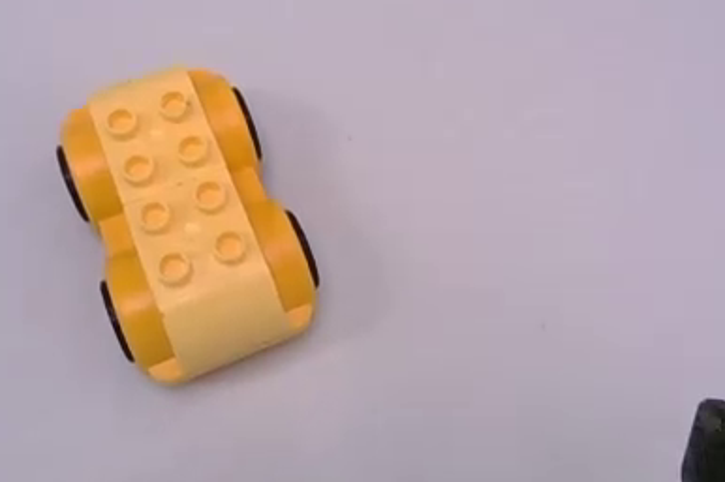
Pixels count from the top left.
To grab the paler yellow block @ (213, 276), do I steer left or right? left
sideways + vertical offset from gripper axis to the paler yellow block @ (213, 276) 3.1 centimetres left and 3.8 centimetres down
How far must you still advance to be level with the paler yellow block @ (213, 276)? 9.6 centimetres
